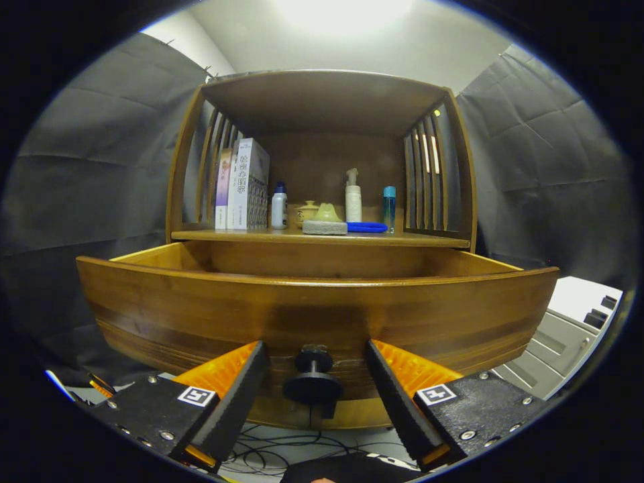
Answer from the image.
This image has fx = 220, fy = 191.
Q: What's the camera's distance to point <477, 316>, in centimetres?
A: 14.5 cm.
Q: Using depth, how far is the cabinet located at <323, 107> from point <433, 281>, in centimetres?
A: 55.6 cm.
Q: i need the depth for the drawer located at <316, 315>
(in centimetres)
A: 13.9 cm.
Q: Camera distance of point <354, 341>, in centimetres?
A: 14.2 cm.
